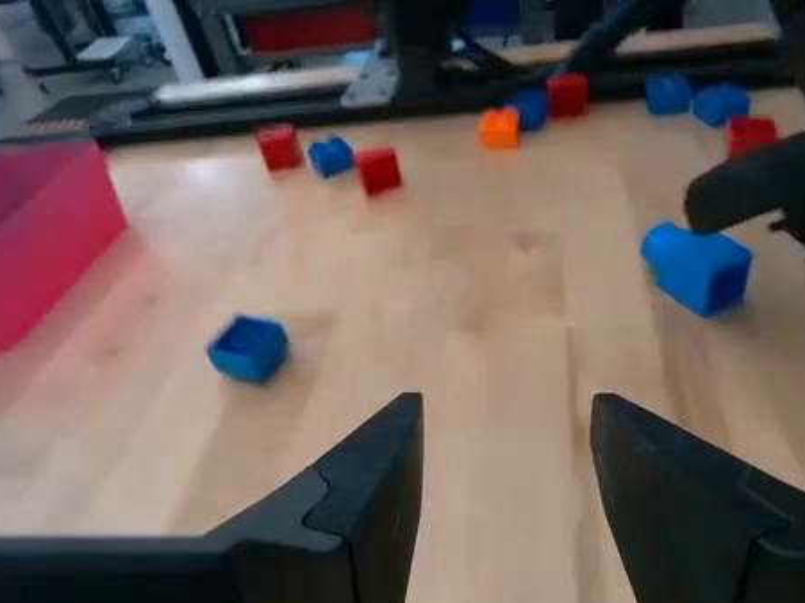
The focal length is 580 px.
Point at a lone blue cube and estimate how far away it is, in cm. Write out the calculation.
Location: (248, 348)
Endpoints: (228, 377), (271, 320)
Apparent size = √((271 - 228)² + (377 - 320)²) = 71 px
True size ≈ 4.0 cm
Depth = focal length · true size / apparent size = 580 · 4.0 / 71 = 32.7 cm
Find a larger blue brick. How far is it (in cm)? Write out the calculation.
Location: (697, 268)
Endpoints: (643, 241), (744, 291)
Apparent size = √((744 - 643)² + (291 - 241)²) = 113 px
True size ≈ 6.1 cm
Depth = focal length · true size / apparent size = 580 · 6.1 / 113 = 31.3 cm
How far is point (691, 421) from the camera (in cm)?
26.9
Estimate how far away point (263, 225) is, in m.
0.459
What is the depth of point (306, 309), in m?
0.373
